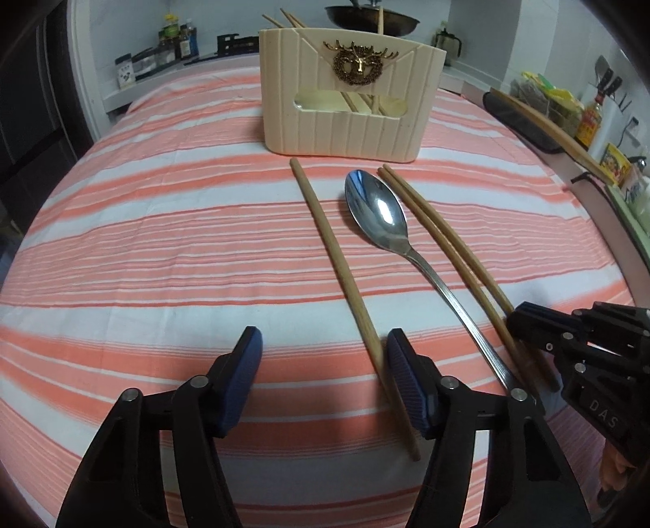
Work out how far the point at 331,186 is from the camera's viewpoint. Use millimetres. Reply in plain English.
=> The estimated depth of the point at 331,186 from the camera is 192 mm.
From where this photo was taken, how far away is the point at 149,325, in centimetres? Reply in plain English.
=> The distance from the camera to the point at 149,325 is 11.8 cm.
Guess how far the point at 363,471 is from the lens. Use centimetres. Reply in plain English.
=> The distance between the lens and the point at 363,471 is 8.4 cm.
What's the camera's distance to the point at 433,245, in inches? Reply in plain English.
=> The range from the camera to the point at 433,245 is 6.4 in.
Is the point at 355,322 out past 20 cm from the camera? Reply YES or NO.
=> NO
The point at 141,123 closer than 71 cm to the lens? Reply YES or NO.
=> YES
